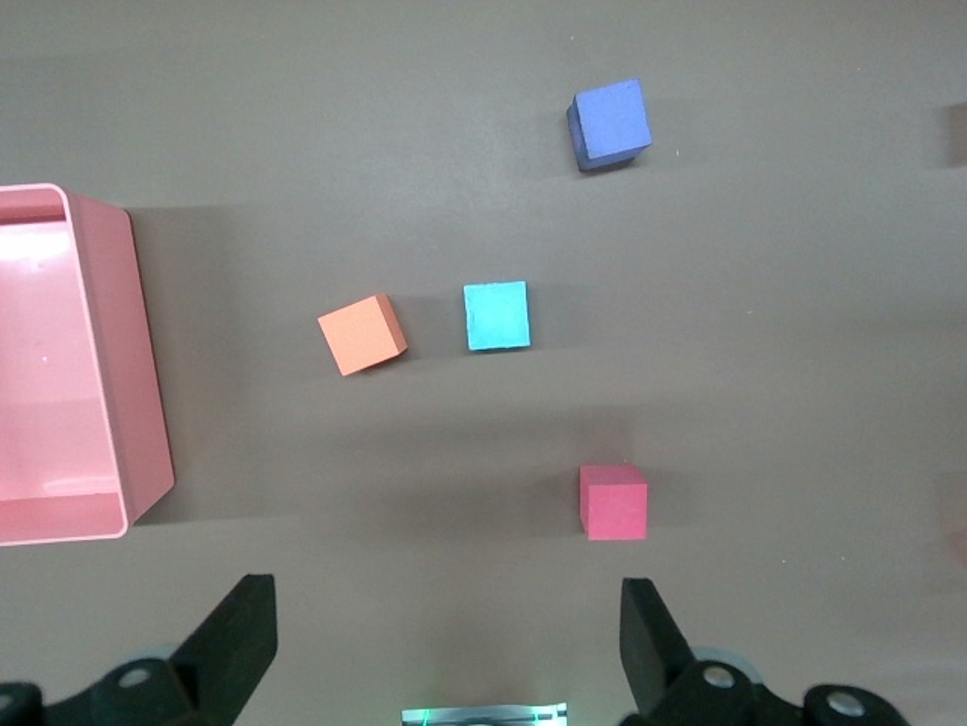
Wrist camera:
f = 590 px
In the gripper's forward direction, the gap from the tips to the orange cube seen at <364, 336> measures 0.40 m.
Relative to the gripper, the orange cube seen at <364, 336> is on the left.
